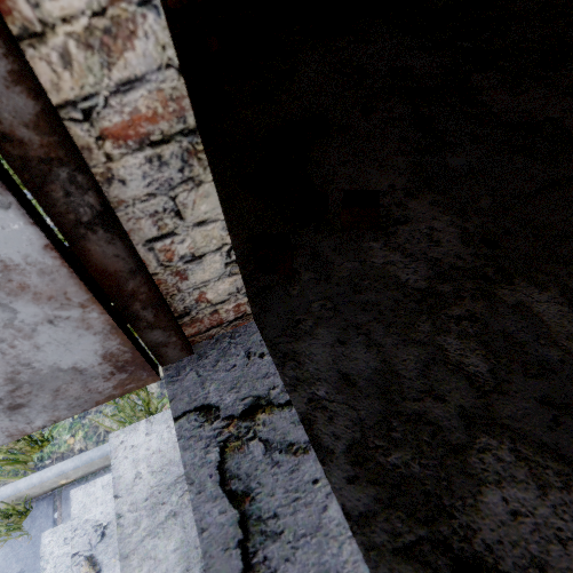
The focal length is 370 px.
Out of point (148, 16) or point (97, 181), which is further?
point (97, 181)

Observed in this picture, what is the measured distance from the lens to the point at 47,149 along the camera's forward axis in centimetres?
54

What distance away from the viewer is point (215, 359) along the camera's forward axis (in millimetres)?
1033

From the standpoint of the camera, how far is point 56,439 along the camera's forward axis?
2.14 meters

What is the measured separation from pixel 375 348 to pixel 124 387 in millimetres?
690

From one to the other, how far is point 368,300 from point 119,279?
2.30 ft

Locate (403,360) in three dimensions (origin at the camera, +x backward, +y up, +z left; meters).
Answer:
(-0.98, -0.19, -0.30)

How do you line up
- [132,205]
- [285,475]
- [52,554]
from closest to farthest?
[132,205], [285,475], [52,554]

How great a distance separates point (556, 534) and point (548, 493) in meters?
0.07

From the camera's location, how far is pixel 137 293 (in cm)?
81

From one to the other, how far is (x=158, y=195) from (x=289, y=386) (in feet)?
1.89

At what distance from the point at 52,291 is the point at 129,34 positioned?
0.46 metres

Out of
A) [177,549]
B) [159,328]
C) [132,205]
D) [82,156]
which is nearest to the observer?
[82,156]

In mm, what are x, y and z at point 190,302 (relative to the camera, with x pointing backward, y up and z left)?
(-942, -42, 255)

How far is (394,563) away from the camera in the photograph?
718mm

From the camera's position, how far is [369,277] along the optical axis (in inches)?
46.2

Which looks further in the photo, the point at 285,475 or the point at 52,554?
the point at 52,554

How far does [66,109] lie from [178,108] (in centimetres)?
17

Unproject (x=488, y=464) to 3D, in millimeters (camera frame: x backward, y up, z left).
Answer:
(-814, -380, -426)

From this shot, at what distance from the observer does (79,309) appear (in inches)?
28.4

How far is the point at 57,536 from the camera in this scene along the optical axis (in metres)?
1.56

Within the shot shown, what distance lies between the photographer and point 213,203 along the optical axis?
2.51 feet

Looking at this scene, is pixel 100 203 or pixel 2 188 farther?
pixel 100 203
